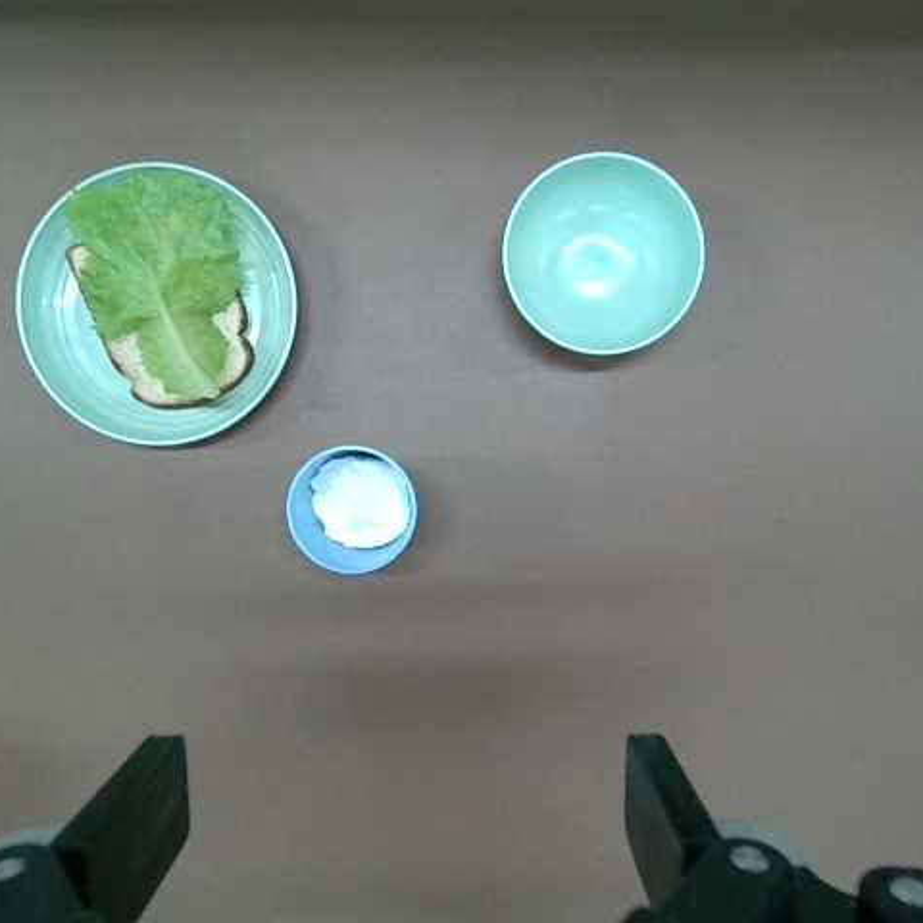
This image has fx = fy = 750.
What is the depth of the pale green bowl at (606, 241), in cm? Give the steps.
Physical span ~ 13.6 cm
Edge pixels: (502, 252), (704, 252)
Apparent span = 704 - 502 = 202 px
Depth = focal length * physical span / apparent span = 750 * 13.6 / 202 = 50.5 cm
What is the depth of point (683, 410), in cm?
55.3
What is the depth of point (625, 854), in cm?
56.9
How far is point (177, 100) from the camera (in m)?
0.543
